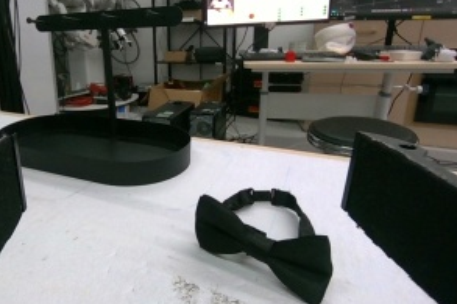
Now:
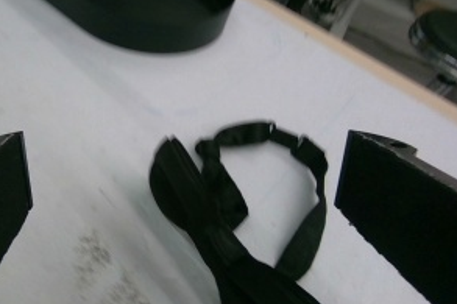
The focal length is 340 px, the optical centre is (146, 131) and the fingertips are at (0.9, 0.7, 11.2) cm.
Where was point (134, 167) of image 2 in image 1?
[182, 239]
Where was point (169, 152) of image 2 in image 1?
[204, 207]
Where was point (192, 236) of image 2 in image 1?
[240, 248]
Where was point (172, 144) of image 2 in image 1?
[205, 197]
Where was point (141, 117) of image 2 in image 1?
[169, 215]
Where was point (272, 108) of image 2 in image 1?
[246, 186]
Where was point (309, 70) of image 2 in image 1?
[255, 162]
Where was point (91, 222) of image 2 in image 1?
[174, 273]
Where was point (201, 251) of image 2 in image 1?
[250, 252]
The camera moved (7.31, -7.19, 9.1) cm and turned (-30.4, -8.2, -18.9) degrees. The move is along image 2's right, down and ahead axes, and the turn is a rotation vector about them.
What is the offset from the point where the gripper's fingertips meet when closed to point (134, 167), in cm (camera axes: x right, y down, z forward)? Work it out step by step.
Same point in image 1: (182, 239)
Lens distortion: small
Without the rotation = (182, 239) rotated by (30.4, 8.2, 18.9) degrees = (224, 71)
Parallax in y = 71 - 167 = -96 px
Pixels from centre = 71 - 131 = -60 px
Depth = (focal length * move down - pixels from centre * move ahead) / parallax = (340 * (-7.19) - (-60) * 9.1) / (-96) = (-2444.6 - (-546)) / (-96) = -1898.6 / (-96) = 19.8 cm
Right of the camera = (x - centre x) * depth / focal length = (134 - 146) * 19.8 / 340 = -0.7 cm
Down from the camera = (y - centre y) * depth / focal length = (167 - 131) * 19.8 / 340 = 2.1 cm
From the fingertips = (right, down, depth) - fingertips = (-0.7, 2.1, 19.8) - (0.9, 0.7, 11.2) = (-1.6, 1.4, 8.6) cm
Would closing now pinch that exact spot? no
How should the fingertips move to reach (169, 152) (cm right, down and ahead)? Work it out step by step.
Same point in image 1: (204, 207)
Lens distortion: small
Without the rotation = (204, 207) rotated by (30.4, 8.2, 18.9) degrees = (258, 49)
Parallax in y = 49 - 152 = -103 px
Pixels from centre = 49 - 131 = -82 px
Depth = (focal length * move down - pixels from centre * move ahead) / parallax = (340 * (-7.19) - (-82) * 9.1) / (-103) = (-2444.6 - (-746.2)) / (-103) = -1698.4 / (-103) = 16.5 cm
Right of the camera = (x - centre x) * depth / focal length = (169 - 146) * 16.5 / 340 = 1.1 cm
Down from the camera = (y - centre y) * depth / focal length = (152 - 131) * 16.5 / 340 = 1.0 cm
From the fingertips = (right, down, depth) - fingertips = (1.1, 1.0, 16.5) - (0.9, 0.7, 11.2) = (0.2, 0.3, 5.3) cm
Would closing now pinch that exact spot? no
